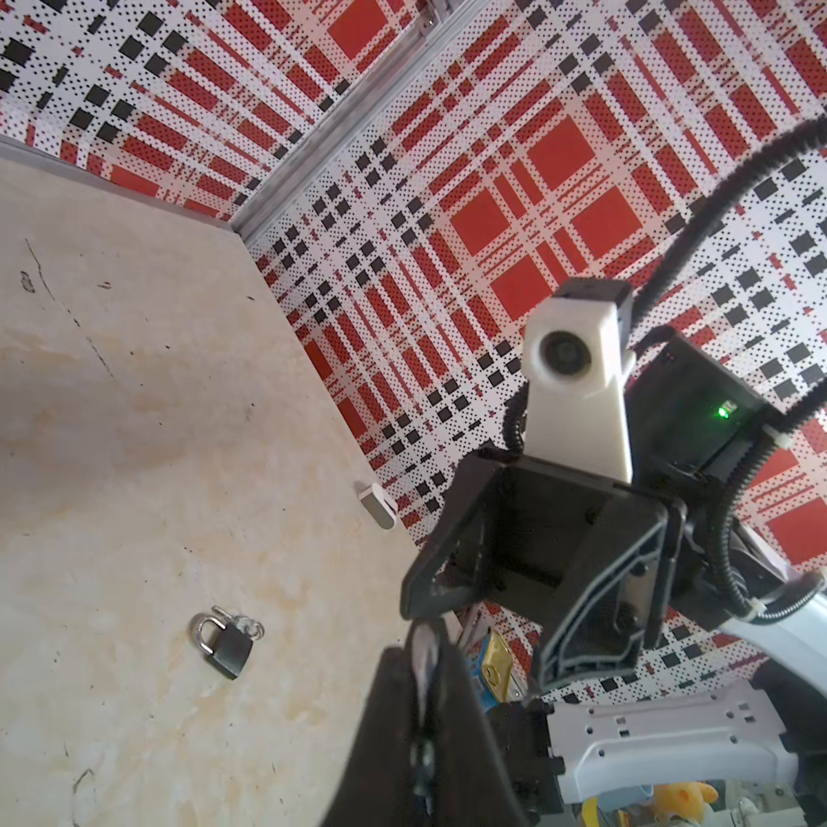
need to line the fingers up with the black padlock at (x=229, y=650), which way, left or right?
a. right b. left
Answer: b.
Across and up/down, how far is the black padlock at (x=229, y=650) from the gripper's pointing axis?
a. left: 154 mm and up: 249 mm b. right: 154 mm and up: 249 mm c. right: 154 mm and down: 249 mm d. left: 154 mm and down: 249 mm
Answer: d.
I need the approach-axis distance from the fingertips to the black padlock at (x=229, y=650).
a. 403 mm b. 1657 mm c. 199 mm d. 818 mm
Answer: c.
